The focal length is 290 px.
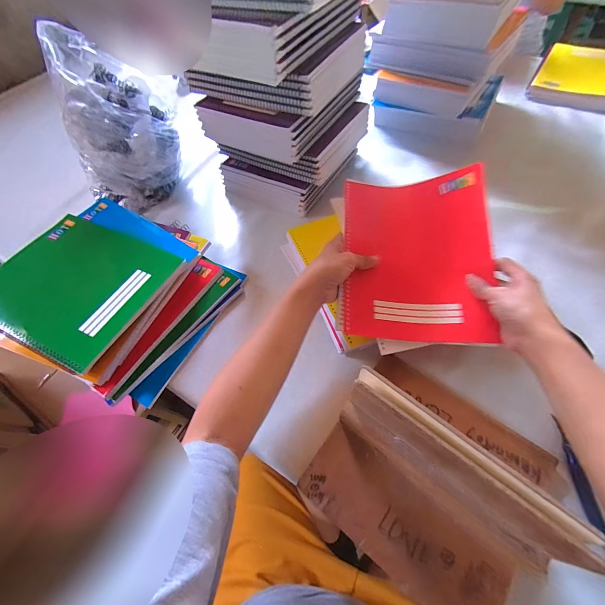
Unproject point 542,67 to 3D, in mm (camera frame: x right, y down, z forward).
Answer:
(605, -594, 732)

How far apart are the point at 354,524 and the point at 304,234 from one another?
0.414 metres

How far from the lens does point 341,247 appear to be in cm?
40.0

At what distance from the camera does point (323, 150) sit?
0.505 m

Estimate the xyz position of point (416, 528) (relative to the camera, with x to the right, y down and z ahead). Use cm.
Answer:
(11.7, 23.2, 29.8)

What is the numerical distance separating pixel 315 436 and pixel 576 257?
50.3 centimetres

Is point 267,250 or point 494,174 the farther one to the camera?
point 494,174

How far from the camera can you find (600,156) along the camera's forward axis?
1.952ft

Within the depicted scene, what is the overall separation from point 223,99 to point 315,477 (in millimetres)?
590

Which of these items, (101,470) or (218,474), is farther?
(101,470)

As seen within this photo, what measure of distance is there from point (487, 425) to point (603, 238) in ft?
1.327

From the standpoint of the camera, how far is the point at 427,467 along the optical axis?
0.287 m

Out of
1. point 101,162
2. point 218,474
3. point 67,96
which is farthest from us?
point 101,162

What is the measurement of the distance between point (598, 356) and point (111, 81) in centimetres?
85.7

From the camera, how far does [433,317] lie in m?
0.380

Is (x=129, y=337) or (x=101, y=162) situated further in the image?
(x=101, y=162)

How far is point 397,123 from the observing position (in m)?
0.689

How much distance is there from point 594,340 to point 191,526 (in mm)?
527

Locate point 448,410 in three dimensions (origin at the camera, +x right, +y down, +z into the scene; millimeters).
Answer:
(178, 131, 354)

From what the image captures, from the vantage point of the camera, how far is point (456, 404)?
35.4cm

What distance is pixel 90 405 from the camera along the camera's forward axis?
83.3 centimetres

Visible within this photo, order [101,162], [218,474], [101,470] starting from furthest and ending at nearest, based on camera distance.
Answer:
1. [101,470]
2. [101,162]
3. [218,474]

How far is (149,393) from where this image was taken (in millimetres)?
409
